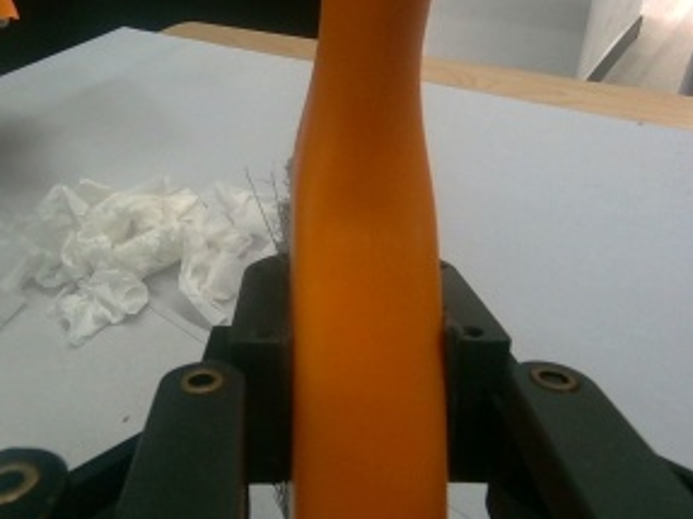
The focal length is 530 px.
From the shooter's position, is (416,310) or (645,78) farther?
(645,78)

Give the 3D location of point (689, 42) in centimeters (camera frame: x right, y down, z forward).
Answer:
(126.4, -80.6, 206.9)

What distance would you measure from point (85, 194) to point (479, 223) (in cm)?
21.9

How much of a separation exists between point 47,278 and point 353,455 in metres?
0.262

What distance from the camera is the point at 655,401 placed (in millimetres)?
208

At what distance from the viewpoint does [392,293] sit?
8.0 cm

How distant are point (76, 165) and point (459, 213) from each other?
28.1 centimetres

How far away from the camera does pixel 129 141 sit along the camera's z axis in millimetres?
402

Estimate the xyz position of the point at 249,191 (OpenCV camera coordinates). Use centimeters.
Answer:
(-6.2, -4.3, 33.4)

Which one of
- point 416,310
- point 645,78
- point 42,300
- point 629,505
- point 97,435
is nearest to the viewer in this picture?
point 629,505

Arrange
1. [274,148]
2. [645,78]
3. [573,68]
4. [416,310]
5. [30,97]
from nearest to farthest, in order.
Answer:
[416,310]
[274,148]
[30,97]
[573,68]
[645,78]

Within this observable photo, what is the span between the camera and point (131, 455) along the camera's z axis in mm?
66

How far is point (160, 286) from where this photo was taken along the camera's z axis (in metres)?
0.268

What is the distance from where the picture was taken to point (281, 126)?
1.321ft

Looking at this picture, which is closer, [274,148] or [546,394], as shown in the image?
[546,394]

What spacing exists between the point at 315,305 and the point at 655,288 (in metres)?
0.227

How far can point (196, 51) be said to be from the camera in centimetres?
54.9

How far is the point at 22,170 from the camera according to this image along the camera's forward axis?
1.247ft

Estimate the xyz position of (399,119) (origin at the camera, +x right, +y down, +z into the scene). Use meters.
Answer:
(0.008, -0.022, 0.084)

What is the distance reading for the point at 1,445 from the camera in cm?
20.2

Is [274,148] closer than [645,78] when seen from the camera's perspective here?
Yes

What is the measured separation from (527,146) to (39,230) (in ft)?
0.985

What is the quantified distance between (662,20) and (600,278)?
8.224 ft
